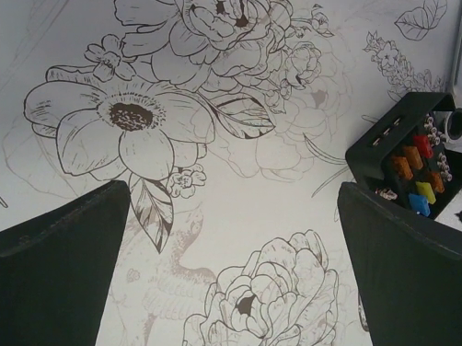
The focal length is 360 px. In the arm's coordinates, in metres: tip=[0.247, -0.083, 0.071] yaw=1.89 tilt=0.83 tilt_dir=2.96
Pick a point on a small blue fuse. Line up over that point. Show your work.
Small blue fuse: at (419, 203)
Where the gripper would land: (171, 158)
Error right in the image ~ 0.186 m
Error up in the image ~ -0.050 m
Image right, in the arm's axes = (cos(yaw), sin(yaw)) = (cos(1.89), sin(1.89)) = (-0.314, 0.949)
Image up, in the arm's axes = (-sin(yaw), cos(yaw)) = (-0.949, -0.314)
Move = error right * image right + error up * image up = 0.186 * (-0.314, 0.949) + (-0.050) * (-0.949, -0.314) = (-0.011, 0.192) m
Target = tip + move = (0.247, -0.083) + (-0.011, 0.192) = (0.236, 0.109) m
Distance to move = sqrt((-0.011)**2 + 0.192**2) = 0.192 m
Lined up already (within 0.02 m)? 0.192 >= 0.02, so no
